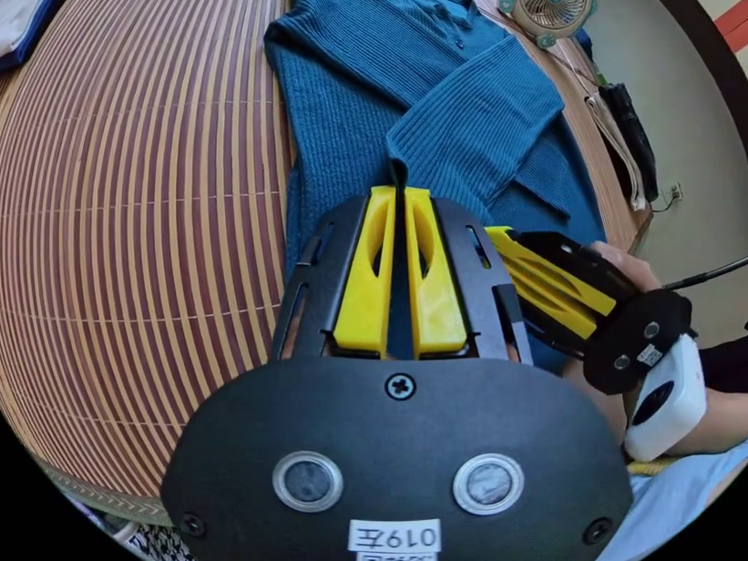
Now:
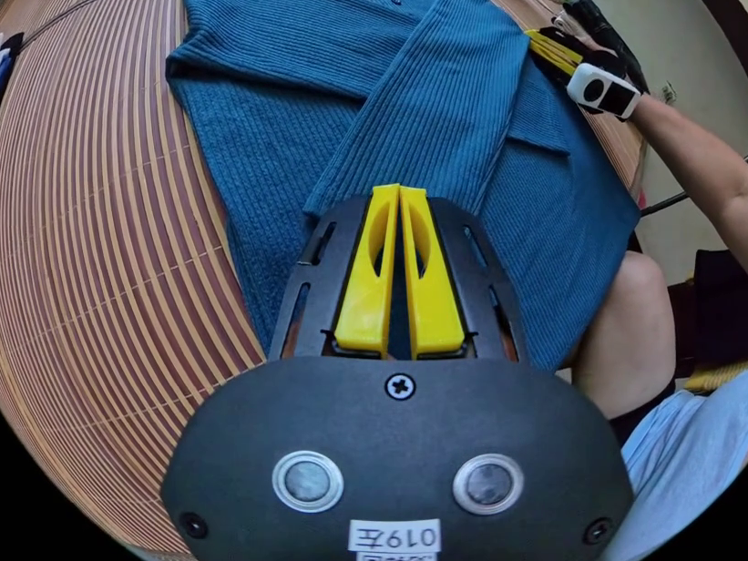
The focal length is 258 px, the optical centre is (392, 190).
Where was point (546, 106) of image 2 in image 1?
[559, 170]
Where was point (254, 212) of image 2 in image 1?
[320, 172]
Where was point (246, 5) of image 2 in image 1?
[341, 6]
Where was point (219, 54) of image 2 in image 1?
[317, 37]
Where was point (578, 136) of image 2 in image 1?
[583, 205]
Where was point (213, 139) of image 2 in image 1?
[300, 104]
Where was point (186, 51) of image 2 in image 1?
[291, 24]
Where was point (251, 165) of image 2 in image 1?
[324, 136]
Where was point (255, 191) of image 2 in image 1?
[324, 157]
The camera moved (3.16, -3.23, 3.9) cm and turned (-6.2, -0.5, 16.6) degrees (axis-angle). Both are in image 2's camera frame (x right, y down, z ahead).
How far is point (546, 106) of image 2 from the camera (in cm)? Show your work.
In image 1: (559, 170)
Lens distortion: too large to triangulate
Estimated depth: about 38.1 cm
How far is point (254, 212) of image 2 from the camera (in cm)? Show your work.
In image 1: (320, 172)
Lens distortion: too large to triangulate
Estimated depth: about 15.3 cm
